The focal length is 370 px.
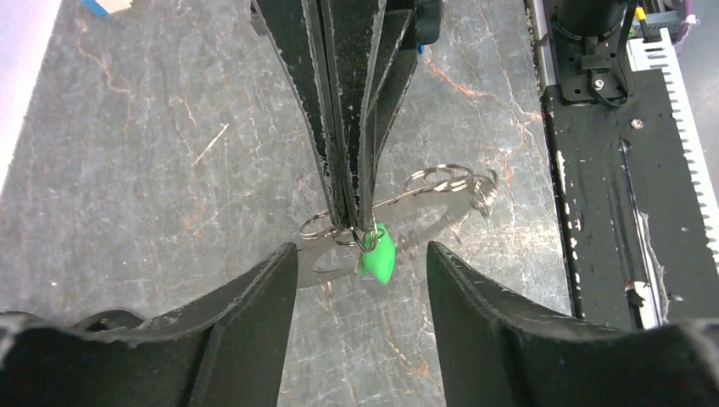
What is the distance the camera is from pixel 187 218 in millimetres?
431

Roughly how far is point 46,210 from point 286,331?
0.52 m

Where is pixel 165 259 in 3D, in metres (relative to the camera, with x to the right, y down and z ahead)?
(-0.230, 0.064, 0.421)

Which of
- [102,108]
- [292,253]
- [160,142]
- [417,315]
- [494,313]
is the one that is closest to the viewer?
[494,313]

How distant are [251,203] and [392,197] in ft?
0.53

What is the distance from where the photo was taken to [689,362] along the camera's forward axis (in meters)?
0.03

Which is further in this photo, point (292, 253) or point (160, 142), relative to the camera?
point (160, 142)

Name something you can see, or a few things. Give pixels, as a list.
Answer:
- green key (378,255)
- keyring (442,180)

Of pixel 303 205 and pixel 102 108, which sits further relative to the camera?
pixel 102 108

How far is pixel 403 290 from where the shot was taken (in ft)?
1.19

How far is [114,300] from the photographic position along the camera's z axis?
0.42 meters

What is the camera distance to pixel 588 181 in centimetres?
35.9

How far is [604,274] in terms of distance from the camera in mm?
333

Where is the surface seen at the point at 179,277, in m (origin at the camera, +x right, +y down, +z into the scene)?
(-0.209, 0.082, 0.411)

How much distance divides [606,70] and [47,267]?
2.234 ft

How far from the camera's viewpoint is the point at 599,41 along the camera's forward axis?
38.5 cm

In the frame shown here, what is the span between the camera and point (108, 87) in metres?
0.52

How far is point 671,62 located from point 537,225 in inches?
8.89
